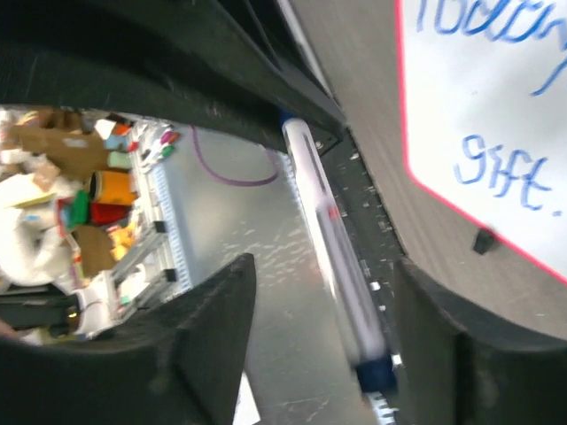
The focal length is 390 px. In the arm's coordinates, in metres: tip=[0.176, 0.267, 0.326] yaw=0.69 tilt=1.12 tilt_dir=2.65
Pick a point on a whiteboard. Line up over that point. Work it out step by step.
Whiteboard: at (556, 90)
Where the gripper would land: (514, 261)
Offset right in the picture ≈ 0.066 m
Offset up in the picture ≈ 0.110 m
Picture right, in the arm's axes = (cos(yaw), sin(yaw)) = (cos(0.69), sin(0.69)) = (0.771, 0.637)
Picture up, in the arm's axes = (-sin(yaw), cos(yaw)) = (-0.637, 0.771)
Move = offset right · picture right + offset up · picture up = 0.066 · (0.771, 0.637) + 0.110 · (-0.637, 0.771) = (-0.019, 0.127) m
Target = tip + move = (0.176, 0.267) + (-0.019, 0.127) = (0.157, 0.394) m
Distance to move = √((-0.019)² + 0.127²) = 0.128 m
Lined up before the move (within 0.02 m)? 0.128 ≥ 0.02, so no
